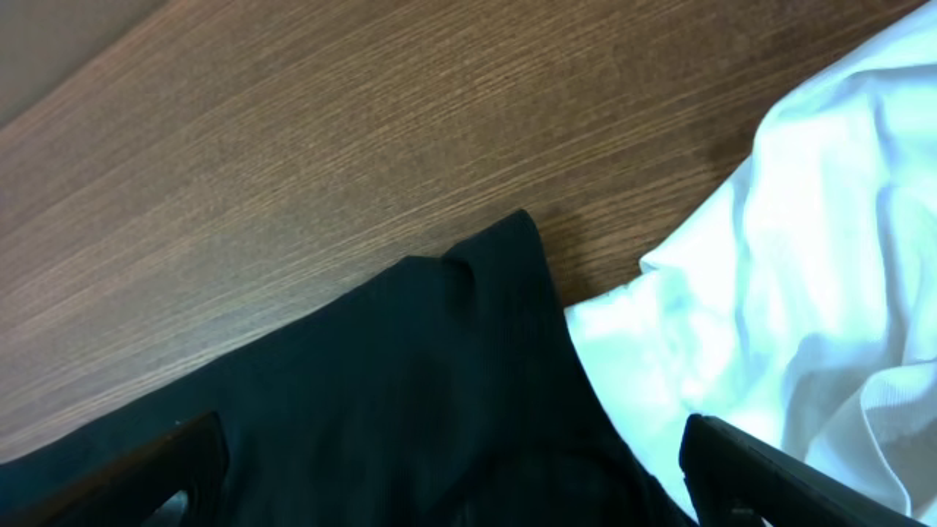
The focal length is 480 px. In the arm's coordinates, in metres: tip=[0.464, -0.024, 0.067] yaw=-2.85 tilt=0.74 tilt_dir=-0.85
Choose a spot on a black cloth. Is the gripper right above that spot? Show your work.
Black cloth: pixel (407, 409)
Spot straight below the gripper: (539, 411)
Error right in the picture: about -0.052 m
Error up in the picture: about -0.001 m
Picture right, in the arm's axes = (cos(yaw), sin(yaw)) = (cos(-2.85), sin(-2.85)) = (-0.958, -0.287)
Picture up, in the arm's axes = (-sin(yaw), cos(yaw)) = (0.287, -0.958)
Move = error right * picture right + error up * picture up = -0.052 * (-0.958, -0.287) + (-0.001) * (0.287, -0.958) = (0.050, 0.016) m
Target = tip + move = (0.464, -0.024) + (0.050, 0.016) = (0.514, -0.008) m
Distance to move = sqrt(0.050^2 + 0.016^2) = 0.052 m
Lined up (within 0.02 m)? 0.052 >= 0.02, so no
